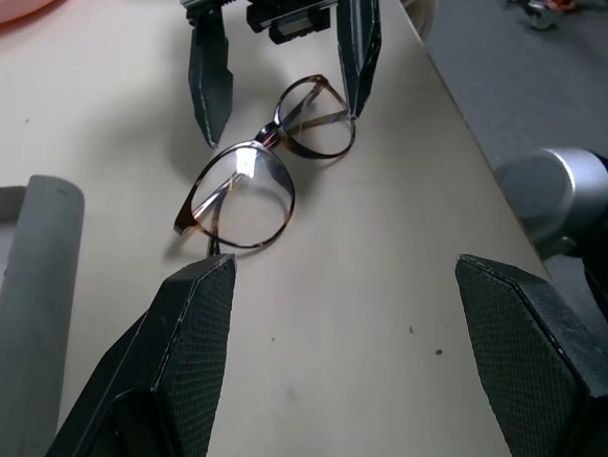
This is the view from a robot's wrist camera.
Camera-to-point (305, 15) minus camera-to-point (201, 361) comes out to 0.132 metres.
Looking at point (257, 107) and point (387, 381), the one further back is point (257, 107).
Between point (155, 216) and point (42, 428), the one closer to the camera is point (42, 428).
